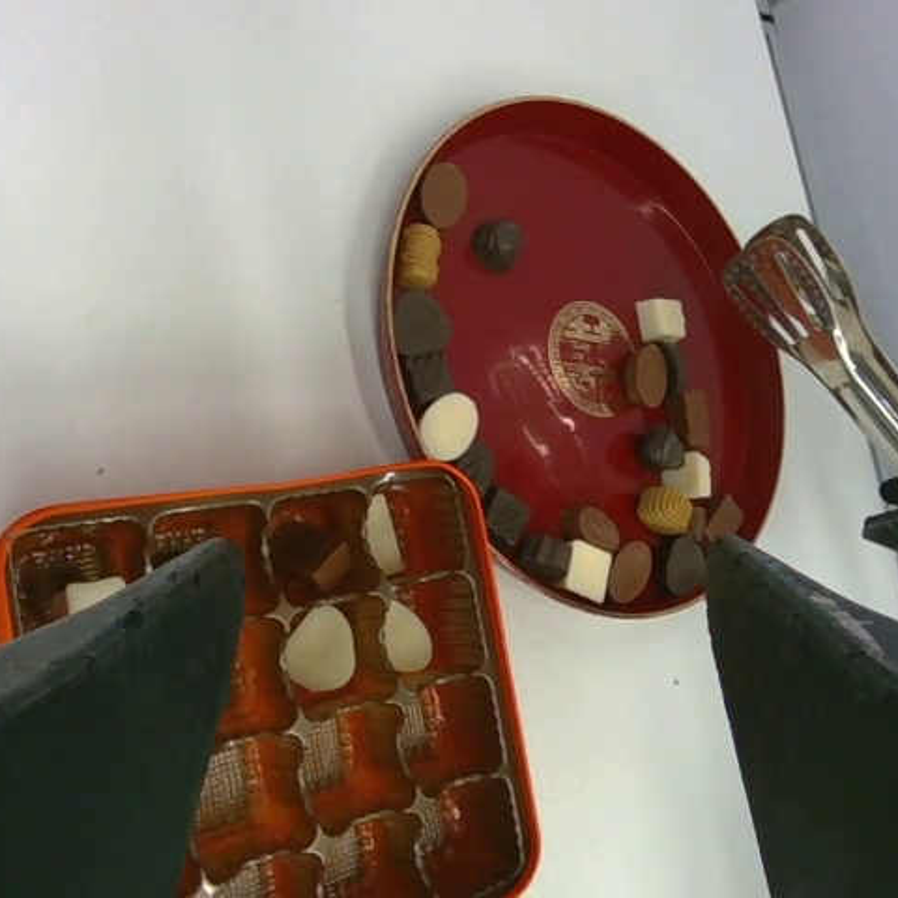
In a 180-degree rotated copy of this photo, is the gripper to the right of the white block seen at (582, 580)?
yes
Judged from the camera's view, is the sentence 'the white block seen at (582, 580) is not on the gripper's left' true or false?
true
